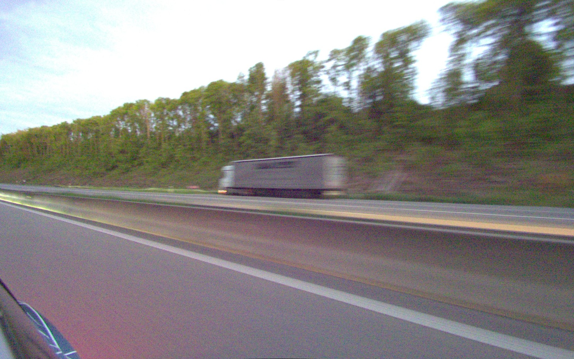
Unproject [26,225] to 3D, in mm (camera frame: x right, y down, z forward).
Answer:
(-9156, 1645, 10672)

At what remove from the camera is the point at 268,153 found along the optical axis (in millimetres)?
61824

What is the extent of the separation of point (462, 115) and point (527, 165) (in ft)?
74.7

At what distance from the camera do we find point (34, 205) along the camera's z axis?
18.2 metres

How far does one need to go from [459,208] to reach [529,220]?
623cm

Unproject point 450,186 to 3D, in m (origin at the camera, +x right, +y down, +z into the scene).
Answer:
(19.43, 0.85, 34.47)

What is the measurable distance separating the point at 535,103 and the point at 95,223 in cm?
5357

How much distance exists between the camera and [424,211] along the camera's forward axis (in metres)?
16.6

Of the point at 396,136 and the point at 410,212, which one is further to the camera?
the point at 396,136

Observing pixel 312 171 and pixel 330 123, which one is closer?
pixel 312 171

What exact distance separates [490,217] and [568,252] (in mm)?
12336

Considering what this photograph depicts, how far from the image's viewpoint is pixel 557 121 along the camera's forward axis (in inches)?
1549

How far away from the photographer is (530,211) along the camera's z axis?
16.7m

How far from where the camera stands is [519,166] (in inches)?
1336

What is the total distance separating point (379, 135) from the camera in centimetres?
5726

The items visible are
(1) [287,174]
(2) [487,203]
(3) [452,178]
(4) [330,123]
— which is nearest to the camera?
(2) [487,203]

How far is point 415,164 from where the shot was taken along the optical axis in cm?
4133

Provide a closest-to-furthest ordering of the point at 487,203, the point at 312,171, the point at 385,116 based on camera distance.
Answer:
the point at 487,203
the point at 312,171
the point at 385,116

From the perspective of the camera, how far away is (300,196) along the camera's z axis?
28848 millimetres

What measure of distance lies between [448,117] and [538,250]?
180 feet

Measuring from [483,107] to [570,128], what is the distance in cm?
2104

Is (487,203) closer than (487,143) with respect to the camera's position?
Yes

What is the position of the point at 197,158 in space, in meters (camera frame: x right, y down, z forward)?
(-22.57, -5.11, 79.11)
